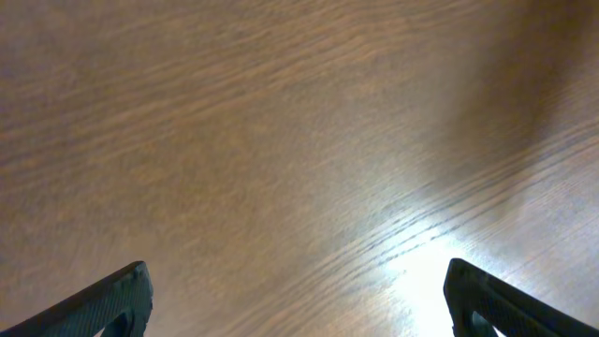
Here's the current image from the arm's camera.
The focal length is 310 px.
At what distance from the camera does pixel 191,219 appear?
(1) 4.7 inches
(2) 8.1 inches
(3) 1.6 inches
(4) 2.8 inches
(2) 8.1 inches
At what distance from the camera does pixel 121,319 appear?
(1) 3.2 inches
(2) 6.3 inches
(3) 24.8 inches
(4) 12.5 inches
(1) 3.2 inches
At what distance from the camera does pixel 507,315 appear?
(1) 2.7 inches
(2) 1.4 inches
(1) 2.7 inches
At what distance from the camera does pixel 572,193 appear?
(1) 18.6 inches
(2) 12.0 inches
(2) 12.0 inches
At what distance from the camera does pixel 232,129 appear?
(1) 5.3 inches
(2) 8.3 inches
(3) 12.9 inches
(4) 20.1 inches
(2) 8.3 inches
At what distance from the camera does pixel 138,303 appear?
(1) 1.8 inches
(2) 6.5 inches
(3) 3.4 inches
(3) 3.4 inches
